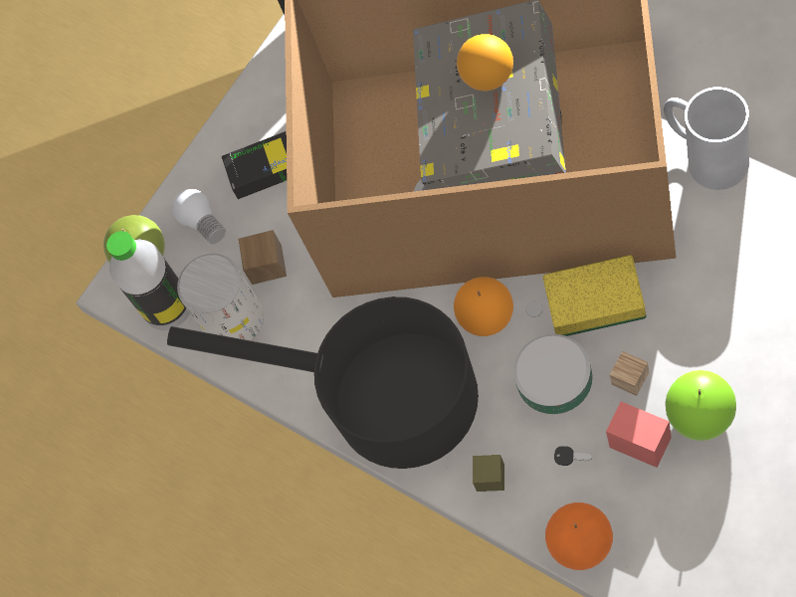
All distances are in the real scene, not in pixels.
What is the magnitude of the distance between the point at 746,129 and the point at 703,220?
126mm

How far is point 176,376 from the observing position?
2756mm

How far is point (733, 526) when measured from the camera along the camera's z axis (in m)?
1.856

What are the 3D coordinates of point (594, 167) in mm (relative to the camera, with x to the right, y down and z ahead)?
(231, -153, 2059)

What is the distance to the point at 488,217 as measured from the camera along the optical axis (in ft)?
6.188

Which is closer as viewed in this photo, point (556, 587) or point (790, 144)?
point (790, 144)

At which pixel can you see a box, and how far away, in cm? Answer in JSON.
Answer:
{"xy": [257, 165], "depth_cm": 211.7}

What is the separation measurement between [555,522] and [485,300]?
268 millimetres

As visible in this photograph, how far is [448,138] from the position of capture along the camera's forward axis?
6.405ft

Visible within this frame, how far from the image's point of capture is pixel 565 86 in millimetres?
2111

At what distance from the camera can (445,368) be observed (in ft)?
6.522

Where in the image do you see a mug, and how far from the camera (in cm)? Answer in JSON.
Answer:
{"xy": [714, 122], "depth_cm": 201.3}

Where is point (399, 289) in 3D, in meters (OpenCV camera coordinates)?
(0.002, -0.011, 2.041)

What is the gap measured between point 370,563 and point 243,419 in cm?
31.3

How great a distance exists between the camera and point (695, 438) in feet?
6.132

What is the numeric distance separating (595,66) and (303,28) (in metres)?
0.358

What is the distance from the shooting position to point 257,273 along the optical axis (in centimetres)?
205.8

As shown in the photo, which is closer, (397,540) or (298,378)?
(298,378)
